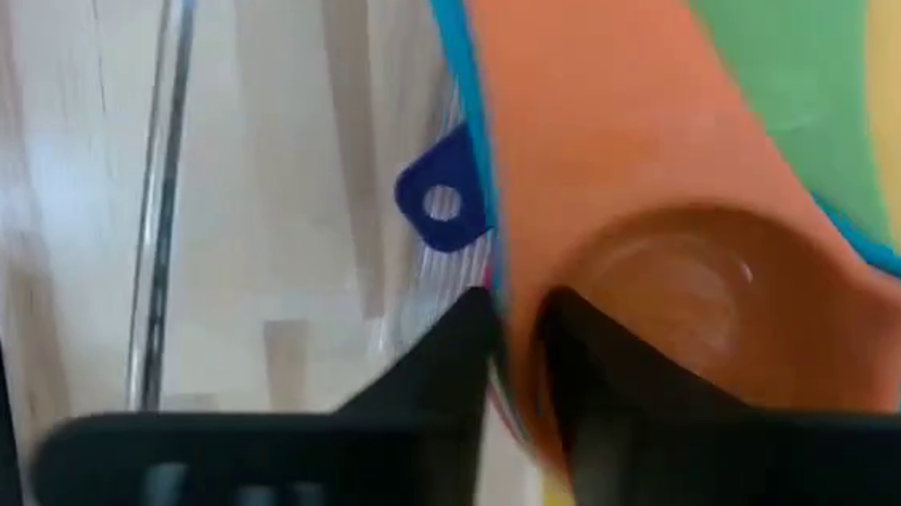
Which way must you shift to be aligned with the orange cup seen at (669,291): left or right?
right
